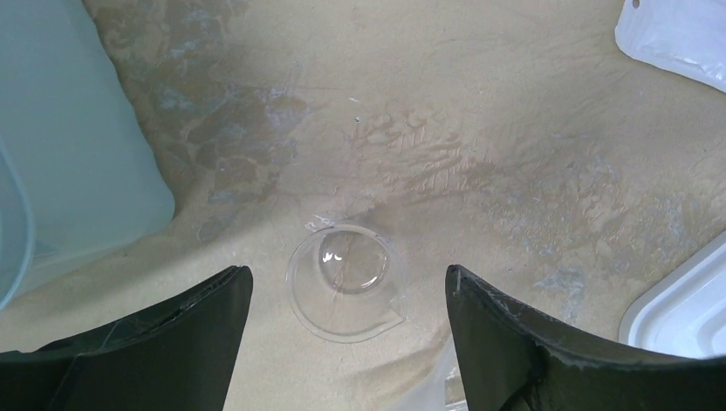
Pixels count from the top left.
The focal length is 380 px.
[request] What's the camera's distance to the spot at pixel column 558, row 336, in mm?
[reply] 78
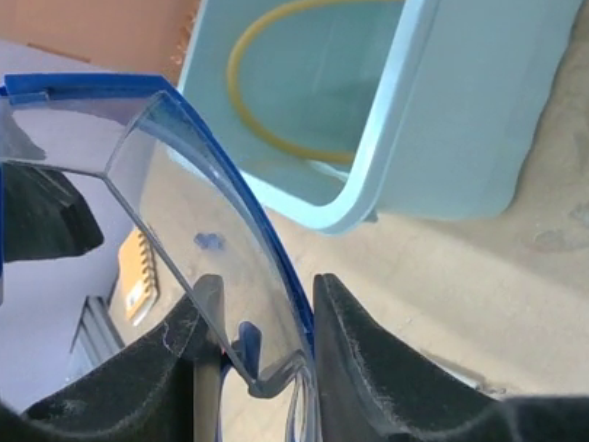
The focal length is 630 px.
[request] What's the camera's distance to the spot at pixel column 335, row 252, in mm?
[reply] 509
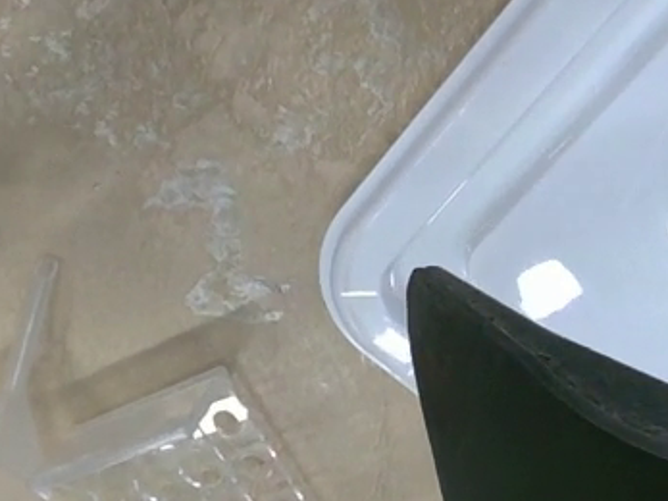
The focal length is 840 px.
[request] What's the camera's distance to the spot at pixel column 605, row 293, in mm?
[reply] 237
